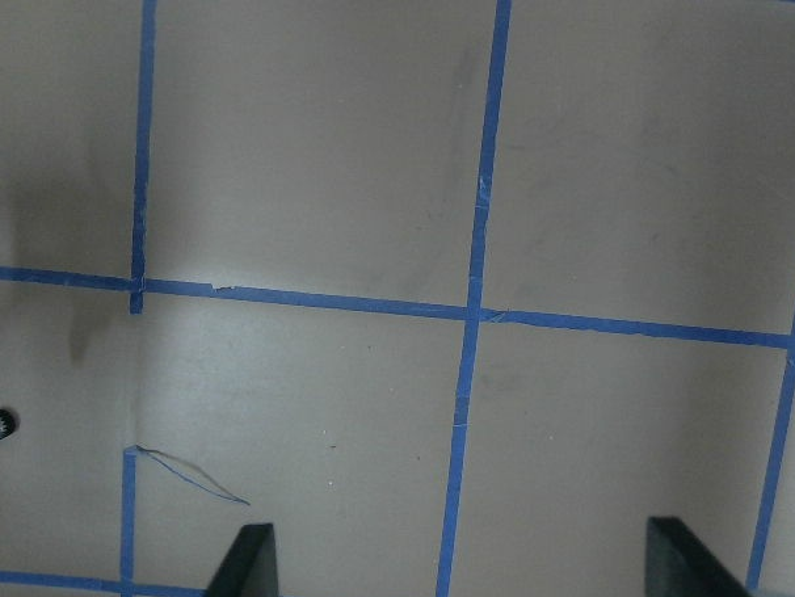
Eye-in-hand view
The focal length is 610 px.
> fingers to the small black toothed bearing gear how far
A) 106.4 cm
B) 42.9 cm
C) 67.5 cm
B
